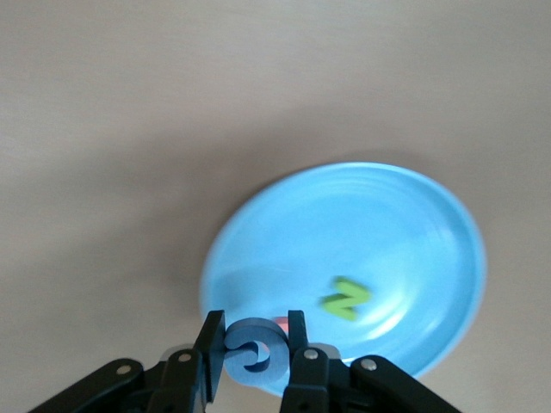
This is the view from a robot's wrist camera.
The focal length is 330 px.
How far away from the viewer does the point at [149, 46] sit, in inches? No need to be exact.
8
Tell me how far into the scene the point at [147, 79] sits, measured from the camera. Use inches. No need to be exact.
8
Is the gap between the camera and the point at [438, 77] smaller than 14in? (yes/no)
Yes
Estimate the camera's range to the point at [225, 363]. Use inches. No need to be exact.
6
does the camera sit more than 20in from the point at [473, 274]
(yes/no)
No
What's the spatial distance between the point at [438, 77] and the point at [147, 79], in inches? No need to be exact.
7
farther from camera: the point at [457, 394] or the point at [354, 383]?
point at [457, 394]
